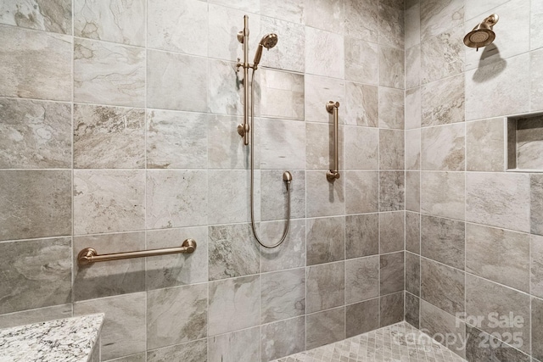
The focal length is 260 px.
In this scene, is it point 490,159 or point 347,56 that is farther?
point 347,56

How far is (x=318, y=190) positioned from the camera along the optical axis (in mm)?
1506

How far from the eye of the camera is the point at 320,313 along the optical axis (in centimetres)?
152

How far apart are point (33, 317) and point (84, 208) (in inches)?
18.1

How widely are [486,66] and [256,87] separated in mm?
1172

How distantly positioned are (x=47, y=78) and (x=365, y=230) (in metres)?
1.76

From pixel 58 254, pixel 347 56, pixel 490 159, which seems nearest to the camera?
pixel 58 254

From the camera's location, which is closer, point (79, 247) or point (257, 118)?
point (79, 247)

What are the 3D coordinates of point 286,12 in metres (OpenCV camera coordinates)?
(0.08, -0.92, 1.41)

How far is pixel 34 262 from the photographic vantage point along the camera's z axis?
1027 mm

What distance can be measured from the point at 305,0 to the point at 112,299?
1.80 metres

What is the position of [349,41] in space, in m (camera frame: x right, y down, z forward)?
(0.47, -0.85, 1.58)

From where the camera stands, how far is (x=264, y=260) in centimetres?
139

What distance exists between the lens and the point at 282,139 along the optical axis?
1.42 m

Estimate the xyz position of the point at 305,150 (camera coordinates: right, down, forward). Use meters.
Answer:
(0.19, -0.17, 1.47)

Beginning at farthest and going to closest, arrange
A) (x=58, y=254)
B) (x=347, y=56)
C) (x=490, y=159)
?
(x=347, y=56)
(x=490, y=159)
(x=58, y=254)

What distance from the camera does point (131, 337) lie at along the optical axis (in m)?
1.16

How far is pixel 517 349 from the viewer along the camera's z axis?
3.90 feet

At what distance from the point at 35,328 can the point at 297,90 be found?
158cm

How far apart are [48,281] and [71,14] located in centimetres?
109

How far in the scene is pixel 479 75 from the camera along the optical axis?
1.34 meters

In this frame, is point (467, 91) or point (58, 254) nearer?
point (58, 254)

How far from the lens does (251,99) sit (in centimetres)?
131
